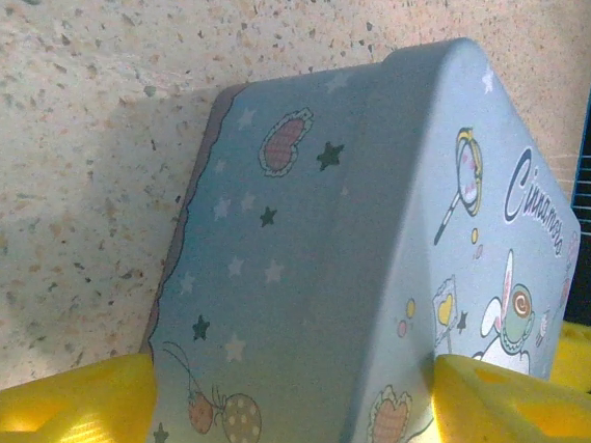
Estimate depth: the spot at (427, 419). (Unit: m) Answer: 0.092 metres
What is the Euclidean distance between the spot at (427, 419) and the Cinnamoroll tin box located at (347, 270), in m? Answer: 0.045 metres
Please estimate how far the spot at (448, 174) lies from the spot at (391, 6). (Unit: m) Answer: 0.142 metres
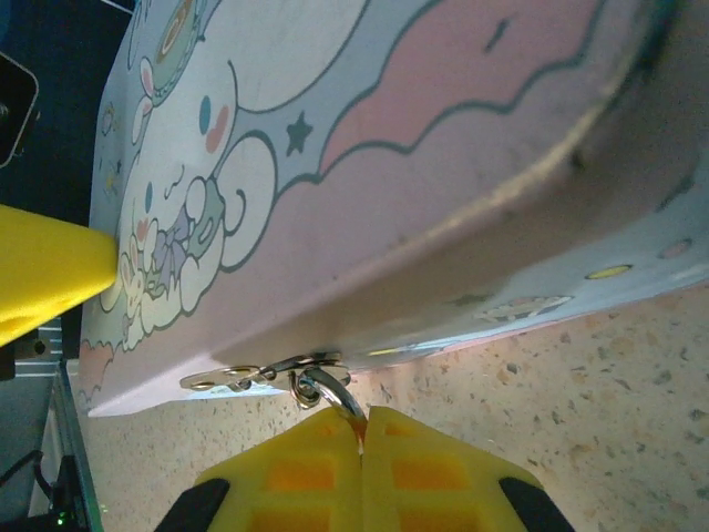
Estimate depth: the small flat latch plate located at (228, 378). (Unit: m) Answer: 0.098 metres
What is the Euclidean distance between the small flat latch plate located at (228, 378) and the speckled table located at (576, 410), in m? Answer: 0.078 metres
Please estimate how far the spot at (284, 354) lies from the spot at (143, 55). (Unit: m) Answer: 0.097 metres
